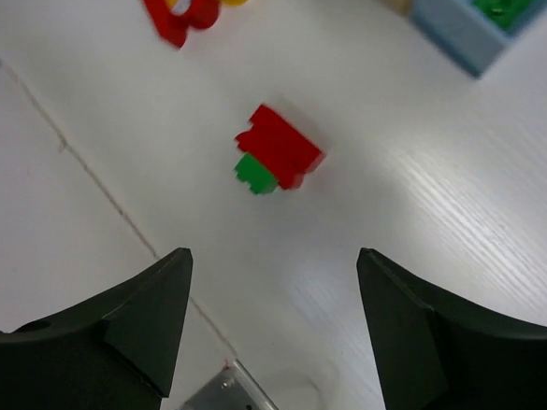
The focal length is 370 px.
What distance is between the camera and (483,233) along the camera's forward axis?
0.278 metres

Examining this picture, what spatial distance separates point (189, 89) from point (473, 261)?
28.9cm

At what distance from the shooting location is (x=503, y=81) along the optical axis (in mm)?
269

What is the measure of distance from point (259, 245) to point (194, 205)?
0.074 metres

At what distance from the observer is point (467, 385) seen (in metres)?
0.065

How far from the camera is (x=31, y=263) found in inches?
16.25

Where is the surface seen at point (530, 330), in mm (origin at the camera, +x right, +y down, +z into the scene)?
(48, 24, 67)

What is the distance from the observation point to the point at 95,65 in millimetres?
380

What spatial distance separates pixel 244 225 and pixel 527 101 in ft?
0.806

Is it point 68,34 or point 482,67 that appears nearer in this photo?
point 482,67

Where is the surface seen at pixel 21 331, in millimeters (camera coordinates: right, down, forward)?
(-51, 26, 75)

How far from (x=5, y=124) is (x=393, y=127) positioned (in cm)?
41.8

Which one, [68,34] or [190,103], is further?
[68,34]

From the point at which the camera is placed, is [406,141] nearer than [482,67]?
No

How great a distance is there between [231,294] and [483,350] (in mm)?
302

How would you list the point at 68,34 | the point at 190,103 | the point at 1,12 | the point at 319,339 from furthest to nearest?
the point at 1,12
the point at 68,34
the point at 190,103
the point at 319,339

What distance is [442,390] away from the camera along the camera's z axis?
7.4 cm

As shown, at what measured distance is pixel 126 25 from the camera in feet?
1.200

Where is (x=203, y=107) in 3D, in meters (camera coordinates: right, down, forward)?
(-0.066, -0.091, 0.345)

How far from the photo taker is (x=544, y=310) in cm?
26.9

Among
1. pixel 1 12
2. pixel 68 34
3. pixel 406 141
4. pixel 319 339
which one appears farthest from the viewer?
pixel 1 12

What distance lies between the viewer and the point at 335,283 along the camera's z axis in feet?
1.036

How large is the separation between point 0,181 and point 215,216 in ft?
0.888
